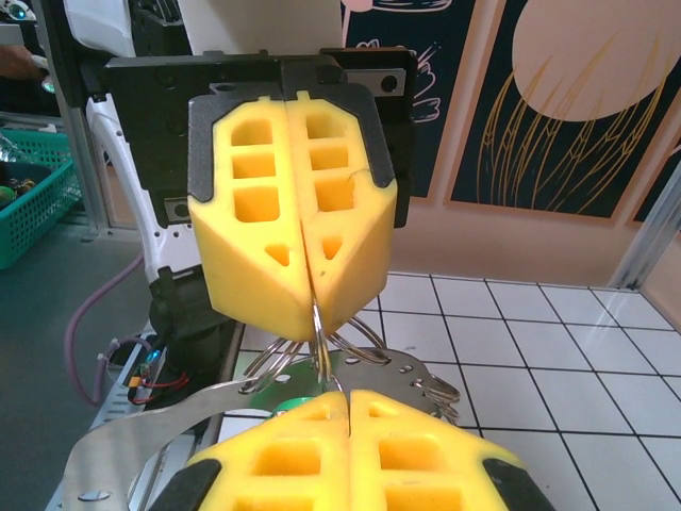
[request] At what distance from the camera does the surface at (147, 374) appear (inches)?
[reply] 19.3
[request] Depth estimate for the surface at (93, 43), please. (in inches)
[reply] 14.2
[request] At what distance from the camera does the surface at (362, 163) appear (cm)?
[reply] 10.7
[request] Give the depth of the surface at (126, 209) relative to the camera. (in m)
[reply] 0.744
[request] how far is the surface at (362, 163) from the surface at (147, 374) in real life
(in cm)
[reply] 47.4
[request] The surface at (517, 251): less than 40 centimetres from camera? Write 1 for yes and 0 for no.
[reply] 0
